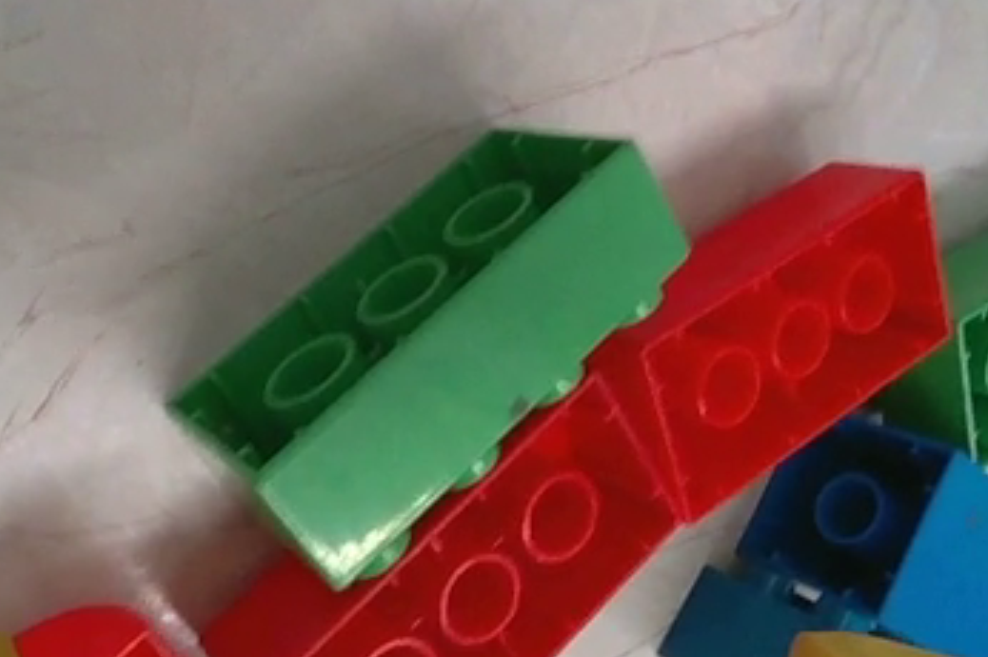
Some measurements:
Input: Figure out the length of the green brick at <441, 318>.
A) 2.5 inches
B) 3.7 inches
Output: A
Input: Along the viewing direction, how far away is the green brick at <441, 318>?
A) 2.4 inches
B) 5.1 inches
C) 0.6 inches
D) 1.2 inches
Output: B
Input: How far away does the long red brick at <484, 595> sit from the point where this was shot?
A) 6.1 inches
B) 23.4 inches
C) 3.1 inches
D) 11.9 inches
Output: A
